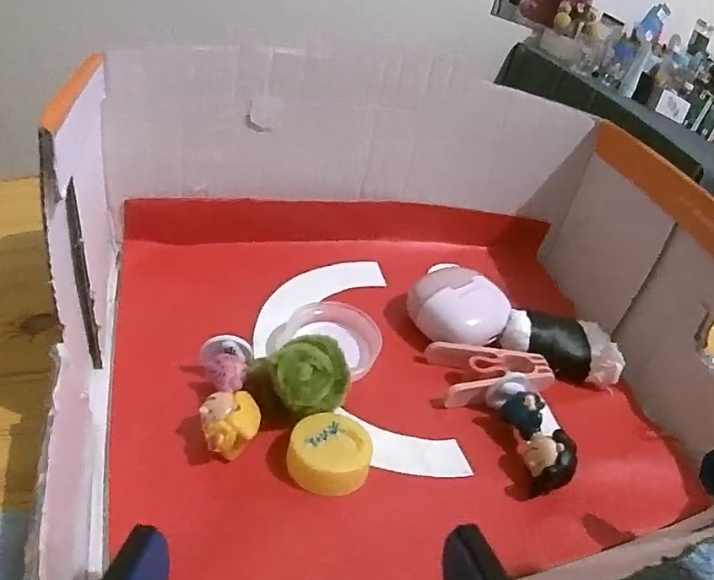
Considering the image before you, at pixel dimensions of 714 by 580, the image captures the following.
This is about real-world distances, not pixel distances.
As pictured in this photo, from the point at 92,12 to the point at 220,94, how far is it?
1.008 meters

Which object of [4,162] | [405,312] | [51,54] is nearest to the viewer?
[405,312]

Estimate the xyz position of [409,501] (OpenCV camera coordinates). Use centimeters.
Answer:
(2.0, 7.4, 17.2)

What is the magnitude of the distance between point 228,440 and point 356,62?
18.5cm

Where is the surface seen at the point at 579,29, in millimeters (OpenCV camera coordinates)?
(563, -685, 1110)

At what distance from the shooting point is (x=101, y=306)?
199 mm

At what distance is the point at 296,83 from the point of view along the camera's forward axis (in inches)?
9.27

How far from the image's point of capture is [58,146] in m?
0.117

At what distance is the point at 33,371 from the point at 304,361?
0.399 feet

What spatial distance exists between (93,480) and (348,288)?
6.21 inches

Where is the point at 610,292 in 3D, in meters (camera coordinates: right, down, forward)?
(0.150, -0.005, 0.281)

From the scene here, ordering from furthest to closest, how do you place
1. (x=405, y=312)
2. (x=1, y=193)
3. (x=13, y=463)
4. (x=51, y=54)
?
(x=51, y=54)
(x=1, y=193)
(x=405, y=312)
(x=13, y=463)

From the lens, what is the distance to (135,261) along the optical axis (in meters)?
0.245

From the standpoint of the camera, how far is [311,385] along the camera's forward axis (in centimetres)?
17.5

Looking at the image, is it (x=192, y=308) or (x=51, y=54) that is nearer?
(x=192, y=308)

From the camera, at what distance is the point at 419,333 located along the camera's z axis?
0.820 ft

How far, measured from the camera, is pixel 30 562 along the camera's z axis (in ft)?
0.280

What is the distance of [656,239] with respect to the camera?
0.249 m

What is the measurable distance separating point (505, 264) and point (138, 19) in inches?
41.06

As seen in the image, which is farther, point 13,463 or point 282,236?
point 282,236

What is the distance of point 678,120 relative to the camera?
114.0 centimetres

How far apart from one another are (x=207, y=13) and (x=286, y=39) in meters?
0.191

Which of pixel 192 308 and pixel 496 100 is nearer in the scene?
pixel 192 308
